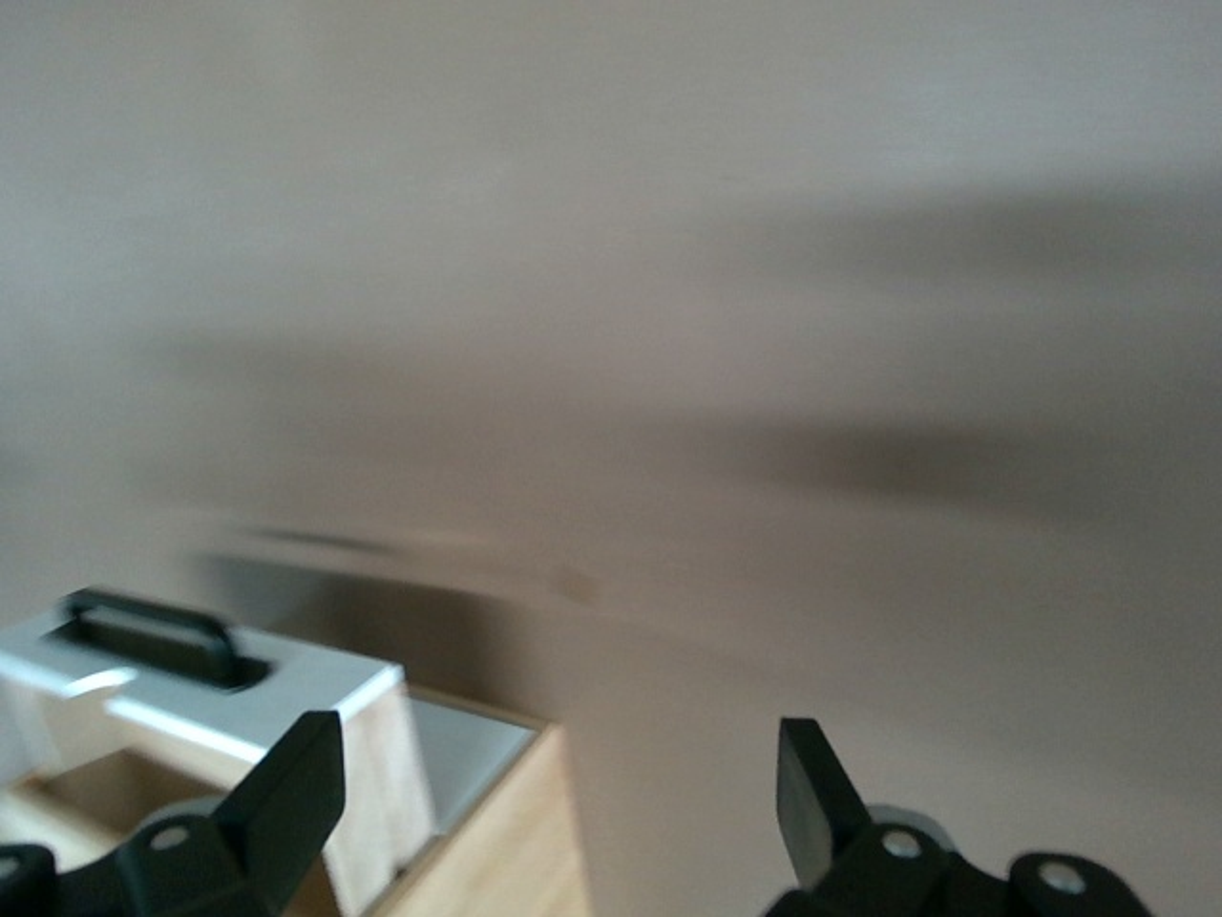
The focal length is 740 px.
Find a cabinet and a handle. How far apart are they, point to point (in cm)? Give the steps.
Cabinet: pixel (497, 843), depth ~ 46.9 cm
Handle: pixel (163, 640), depth ~ 42.2 cm
Difference across the image ~ 23.3 cm
Depth difference = 46.9 - 42.2 = 4.7 cm
Total distance = sqrt(difference across the image**2 + depth difference**2) = sqrt(23.3**2 + 4.7**2) = 23.8 cm
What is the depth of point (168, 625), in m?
0.421
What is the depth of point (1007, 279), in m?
0.303
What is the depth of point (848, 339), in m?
0.341
